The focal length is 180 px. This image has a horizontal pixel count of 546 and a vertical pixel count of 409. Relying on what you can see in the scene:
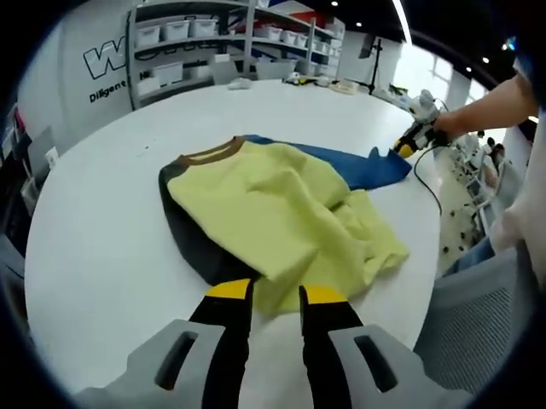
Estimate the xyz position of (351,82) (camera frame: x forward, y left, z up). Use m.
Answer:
(1.401, -0.757, 1.223)

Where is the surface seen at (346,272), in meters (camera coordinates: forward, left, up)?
(0.148, -0.064, -0.062)

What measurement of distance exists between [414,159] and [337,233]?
18.34 inches

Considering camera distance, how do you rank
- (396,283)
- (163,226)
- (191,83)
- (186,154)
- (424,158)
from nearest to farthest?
(396,283)
(163,226)
(186,154)
(424,158)
(191,83)

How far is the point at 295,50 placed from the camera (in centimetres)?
274.1

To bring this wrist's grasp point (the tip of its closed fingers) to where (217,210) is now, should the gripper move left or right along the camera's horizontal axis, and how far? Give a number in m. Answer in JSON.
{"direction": "left", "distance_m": 0.064}

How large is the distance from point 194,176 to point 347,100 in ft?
3.32

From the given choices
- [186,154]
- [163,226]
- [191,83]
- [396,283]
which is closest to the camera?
[396,283]

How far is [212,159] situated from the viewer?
293 mm

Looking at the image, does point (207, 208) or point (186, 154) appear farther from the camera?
point (186, 154)

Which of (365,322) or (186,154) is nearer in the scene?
(365,322)

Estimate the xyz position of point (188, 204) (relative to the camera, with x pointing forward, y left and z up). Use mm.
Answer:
(194, 102, 0)

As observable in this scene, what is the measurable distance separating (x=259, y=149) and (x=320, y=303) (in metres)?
0.29

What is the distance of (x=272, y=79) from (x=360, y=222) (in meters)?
1.48

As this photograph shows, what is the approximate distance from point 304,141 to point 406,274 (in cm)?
33.0

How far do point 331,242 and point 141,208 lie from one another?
0.26 meters

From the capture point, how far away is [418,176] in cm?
34.4

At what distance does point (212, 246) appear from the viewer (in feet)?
0.54

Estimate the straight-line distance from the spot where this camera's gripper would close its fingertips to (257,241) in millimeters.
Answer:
46

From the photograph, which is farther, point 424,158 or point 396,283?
point 424,158

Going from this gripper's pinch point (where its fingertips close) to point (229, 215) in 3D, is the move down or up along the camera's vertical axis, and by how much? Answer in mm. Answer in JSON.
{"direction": "up", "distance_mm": 38}

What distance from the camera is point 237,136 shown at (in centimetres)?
35.7

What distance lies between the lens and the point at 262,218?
19.7cm

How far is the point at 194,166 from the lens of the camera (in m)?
0.28

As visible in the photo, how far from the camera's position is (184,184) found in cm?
23.6

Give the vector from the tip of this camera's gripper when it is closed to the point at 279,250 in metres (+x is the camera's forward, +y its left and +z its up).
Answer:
(0.033, -0.005, 0.009)

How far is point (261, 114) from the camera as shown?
1.637 feet
